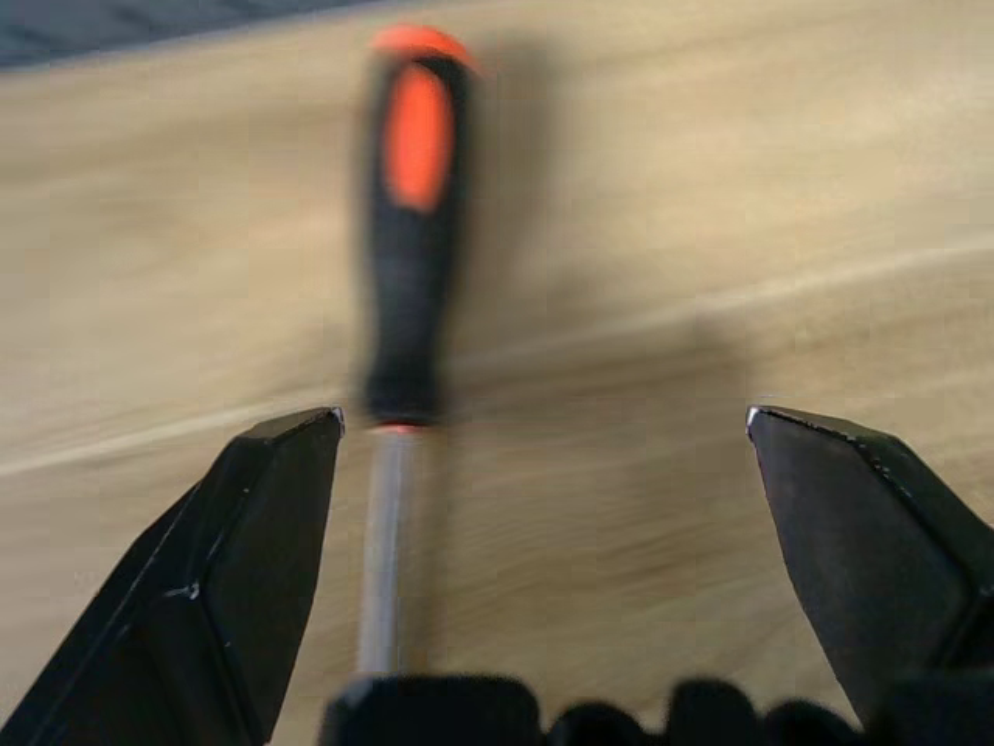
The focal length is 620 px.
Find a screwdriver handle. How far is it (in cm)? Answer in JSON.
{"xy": [423, 97], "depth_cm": 13.0}
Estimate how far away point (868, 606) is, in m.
0.073
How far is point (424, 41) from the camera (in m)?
0.133
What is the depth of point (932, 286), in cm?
14.5
